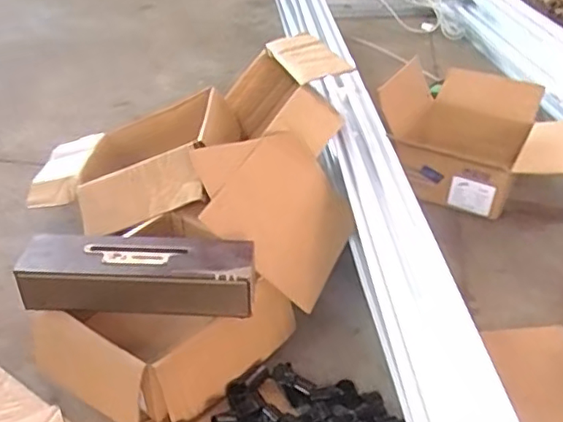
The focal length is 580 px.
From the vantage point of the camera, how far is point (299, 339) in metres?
1.072

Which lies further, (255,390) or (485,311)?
(485,311)

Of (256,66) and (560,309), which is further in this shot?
(256,66)

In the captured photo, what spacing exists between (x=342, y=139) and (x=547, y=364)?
24.18 inches

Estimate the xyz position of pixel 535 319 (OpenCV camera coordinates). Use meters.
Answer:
(0.509, 0.217, 1.192)

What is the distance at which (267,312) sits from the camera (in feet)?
3.287

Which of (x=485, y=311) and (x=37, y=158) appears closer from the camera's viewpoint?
(x=485, y=311)

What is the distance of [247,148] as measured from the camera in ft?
3.958

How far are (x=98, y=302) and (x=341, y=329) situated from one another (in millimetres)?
450

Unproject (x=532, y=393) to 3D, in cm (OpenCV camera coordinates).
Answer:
(42.4, 30.9, 100.4)

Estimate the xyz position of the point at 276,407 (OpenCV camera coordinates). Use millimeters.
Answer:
(-9, 321, 954)

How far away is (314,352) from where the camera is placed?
1066mm

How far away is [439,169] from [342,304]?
1.687 feet

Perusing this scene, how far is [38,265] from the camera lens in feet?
3.137

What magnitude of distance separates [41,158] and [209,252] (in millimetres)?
975

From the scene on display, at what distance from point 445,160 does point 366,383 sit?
0.646 metres

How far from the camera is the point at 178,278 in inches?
36.87

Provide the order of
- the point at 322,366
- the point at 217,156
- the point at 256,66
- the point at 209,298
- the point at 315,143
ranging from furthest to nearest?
the point at 256,66 > the point at 315,143 > the point at 217,156 > the point at 322,366 > the point at 209,298

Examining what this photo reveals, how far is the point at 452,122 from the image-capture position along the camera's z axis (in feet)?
5.503

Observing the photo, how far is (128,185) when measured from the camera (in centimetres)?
125.7

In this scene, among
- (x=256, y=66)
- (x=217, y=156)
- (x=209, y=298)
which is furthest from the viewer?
(x=256, y=66)

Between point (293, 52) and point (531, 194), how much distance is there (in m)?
0.727

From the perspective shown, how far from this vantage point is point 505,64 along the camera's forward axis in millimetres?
2555
